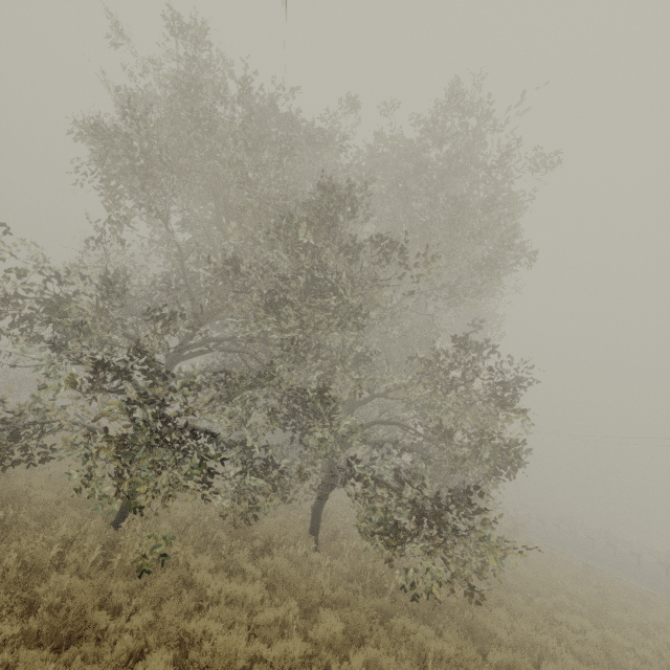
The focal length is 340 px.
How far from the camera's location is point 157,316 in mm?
7469

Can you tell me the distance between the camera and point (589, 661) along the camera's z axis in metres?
8.05

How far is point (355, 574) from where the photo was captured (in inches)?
378

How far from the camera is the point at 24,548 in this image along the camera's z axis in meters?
6.86

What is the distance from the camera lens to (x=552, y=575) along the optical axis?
15445 mm

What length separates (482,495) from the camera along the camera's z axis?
7805mm

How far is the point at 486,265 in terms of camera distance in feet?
40.1

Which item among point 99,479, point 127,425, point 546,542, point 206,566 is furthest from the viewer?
point 546,542

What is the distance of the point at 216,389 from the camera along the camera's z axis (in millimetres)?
8547

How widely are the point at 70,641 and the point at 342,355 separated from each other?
7.77m

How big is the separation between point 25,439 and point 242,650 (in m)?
7.84

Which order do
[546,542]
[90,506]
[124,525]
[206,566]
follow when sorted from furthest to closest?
[546,542] → [90,506] → [124,525] → [206,566]

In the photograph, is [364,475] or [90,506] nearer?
[364,475]

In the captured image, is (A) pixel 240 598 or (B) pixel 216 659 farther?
(A) pixel 240 598

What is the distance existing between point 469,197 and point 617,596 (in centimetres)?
1832

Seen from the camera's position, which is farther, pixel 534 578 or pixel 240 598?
pixel 534 578

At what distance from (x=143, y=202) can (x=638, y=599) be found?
2489cm

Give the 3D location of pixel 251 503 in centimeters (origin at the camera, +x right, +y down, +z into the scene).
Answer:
(-247, 498, 994)

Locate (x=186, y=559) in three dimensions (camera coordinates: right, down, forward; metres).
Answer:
(-3.49, 5.30, 7.90)

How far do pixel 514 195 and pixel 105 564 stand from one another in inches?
680

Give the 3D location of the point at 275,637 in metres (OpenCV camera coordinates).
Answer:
(-1.08, 5.50, 6.10)

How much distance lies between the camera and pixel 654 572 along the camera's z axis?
82.1ft

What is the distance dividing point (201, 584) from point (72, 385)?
4.93 m
